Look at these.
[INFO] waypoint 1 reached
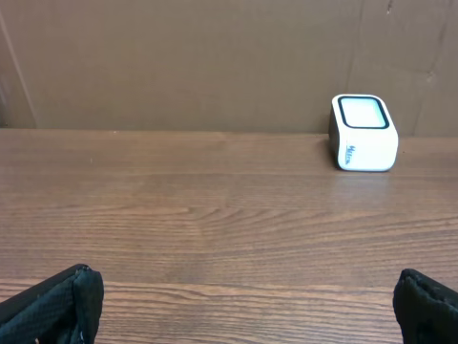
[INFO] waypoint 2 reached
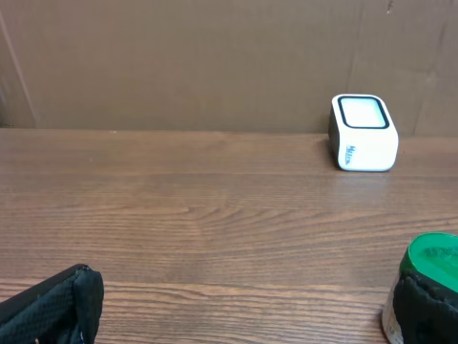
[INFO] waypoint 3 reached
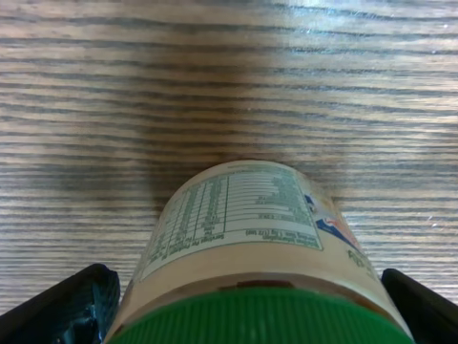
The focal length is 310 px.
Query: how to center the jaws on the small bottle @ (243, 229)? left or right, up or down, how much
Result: 0.1 centimeters right / 3.0 centimeters up
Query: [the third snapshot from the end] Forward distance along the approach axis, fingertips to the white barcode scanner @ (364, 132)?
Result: roughly 38.3 centimeters
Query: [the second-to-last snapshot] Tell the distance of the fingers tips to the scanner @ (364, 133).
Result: roughly 42.8 centimeters
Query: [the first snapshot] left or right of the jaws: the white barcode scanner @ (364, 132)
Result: right
